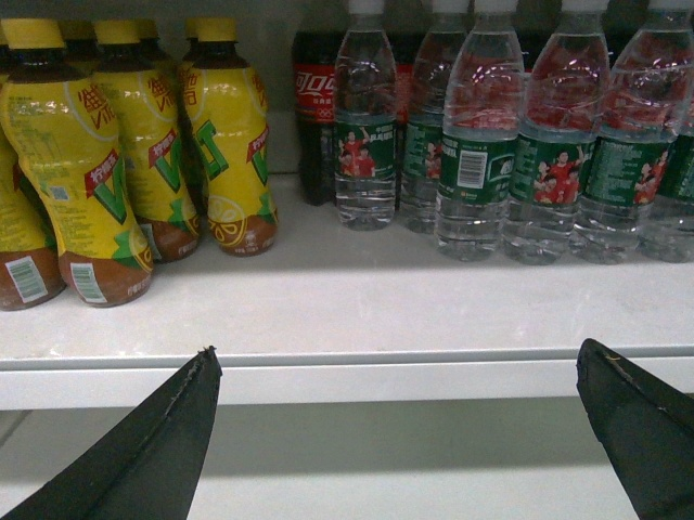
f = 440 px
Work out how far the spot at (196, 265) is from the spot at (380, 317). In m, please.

0.188m

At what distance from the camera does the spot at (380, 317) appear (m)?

0.344m

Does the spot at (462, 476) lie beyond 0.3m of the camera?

yes

